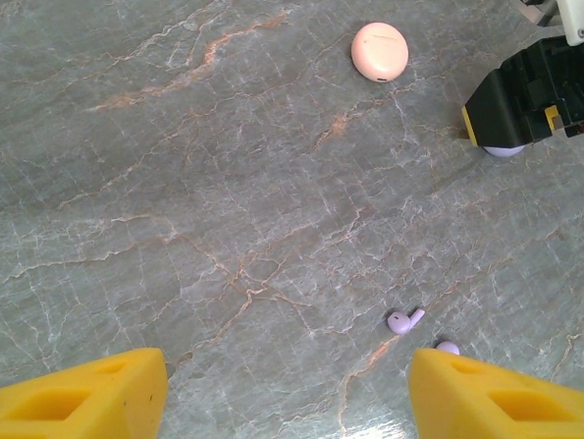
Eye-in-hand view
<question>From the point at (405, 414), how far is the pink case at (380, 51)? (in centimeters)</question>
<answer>About 28.4 cm</answer>
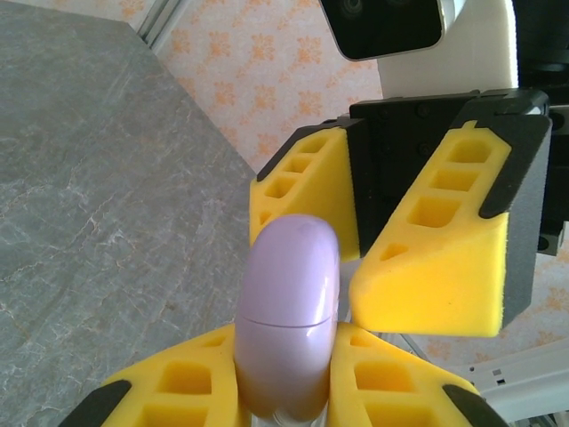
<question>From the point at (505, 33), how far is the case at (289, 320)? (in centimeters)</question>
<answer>About 12.5 cm</answer>
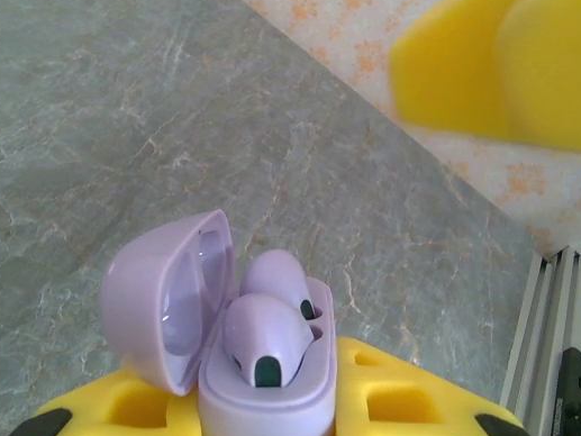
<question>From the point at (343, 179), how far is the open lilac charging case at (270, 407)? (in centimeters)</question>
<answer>About 43.4 cm</answer>
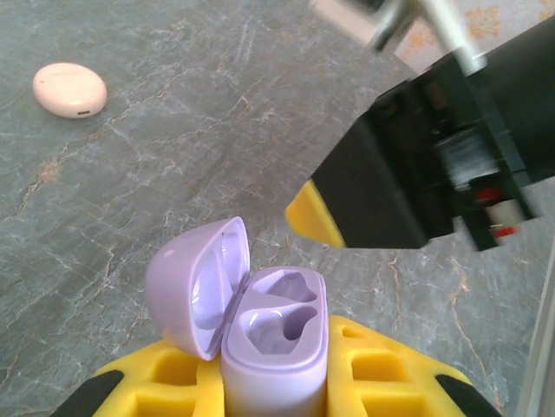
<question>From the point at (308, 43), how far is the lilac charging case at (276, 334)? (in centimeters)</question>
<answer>About 48.7 cm</answer>
